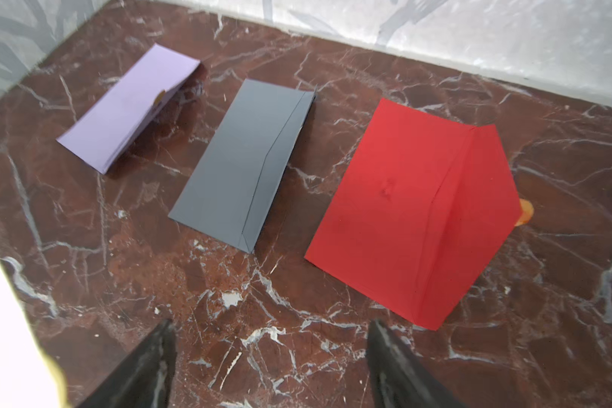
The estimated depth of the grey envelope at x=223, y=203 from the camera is 302 mm.
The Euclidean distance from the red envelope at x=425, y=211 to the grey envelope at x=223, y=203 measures 221 mm.
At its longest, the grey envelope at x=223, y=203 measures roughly 218 mm.
